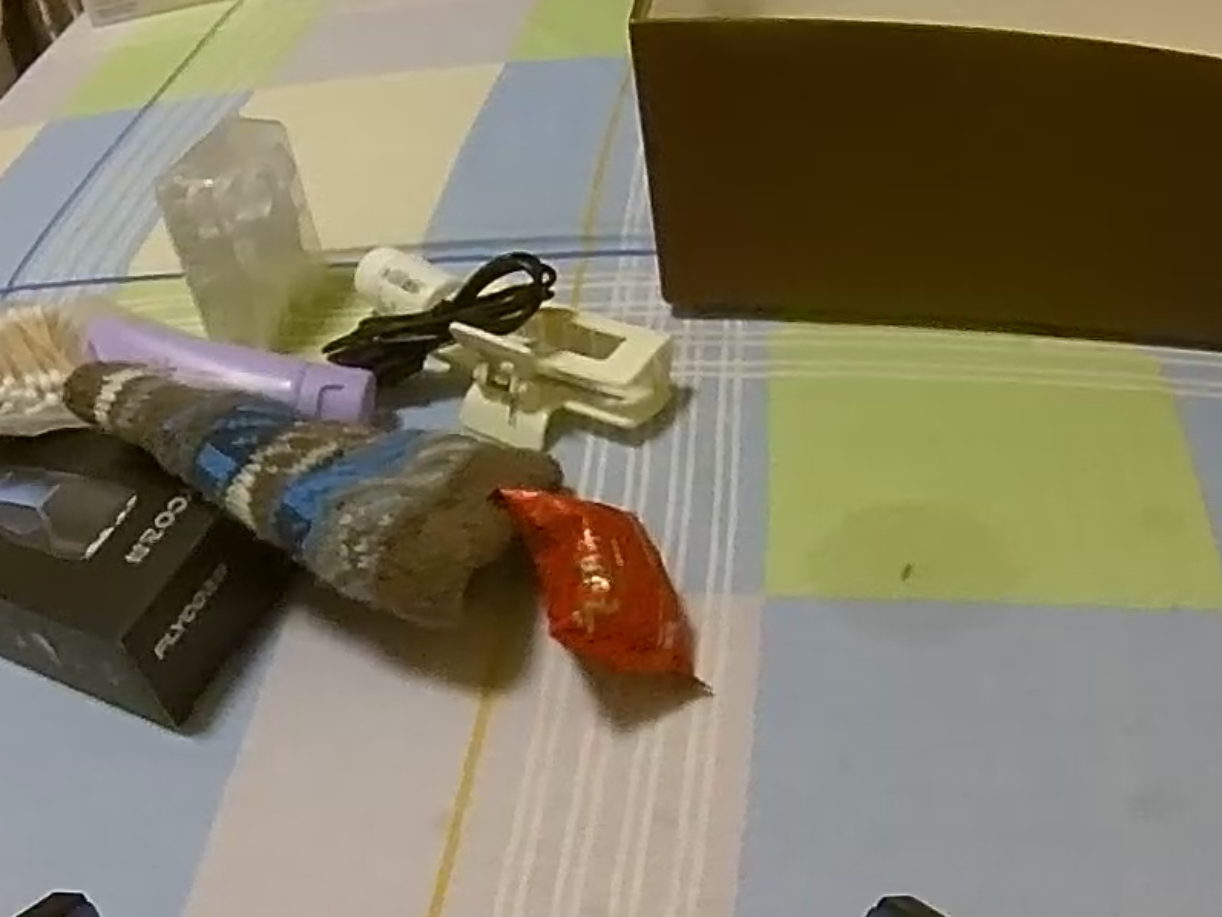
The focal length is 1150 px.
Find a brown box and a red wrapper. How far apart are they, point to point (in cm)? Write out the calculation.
Brown box: at (1000, 85), depth ≈ 30.1 cm
Red wrapper: at (617, 611), depth ≈ 30.0 cm
Difference across the image ≈ 20.6 cm
Depth difference = 30.1 − 30.0 = 0.1 cm
Total distance = √(difference across the image² + depth difference²) = √(20.6² + 0.1²) = 20.6 cm
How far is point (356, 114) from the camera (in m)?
0.555
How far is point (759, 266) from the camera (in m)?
0.386
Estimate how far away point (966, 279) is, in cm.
36.7
